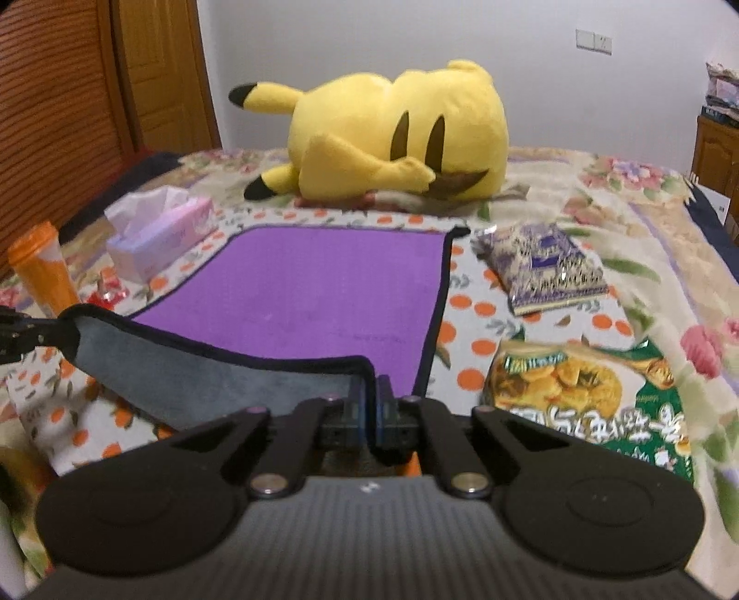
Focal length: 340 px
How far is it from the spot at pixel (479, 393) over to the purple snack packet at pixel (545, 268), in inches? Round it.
Roughly 6 in.
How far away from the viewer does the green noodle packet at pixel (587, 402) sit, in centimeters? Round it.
Its depth is about 16 cm.
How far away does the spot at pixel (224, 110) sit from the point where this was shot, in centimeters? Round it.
I'd estimate 164 cm.
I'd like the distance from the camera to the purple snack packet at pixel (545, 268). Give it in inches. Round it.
It's about 12 in away.
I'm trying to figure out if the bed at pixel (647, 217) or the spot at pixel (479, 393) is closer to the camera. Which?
I'd say the spot at pixel (479, 393).
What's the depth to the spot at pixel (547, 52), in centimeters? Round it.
101 cm, roughly.
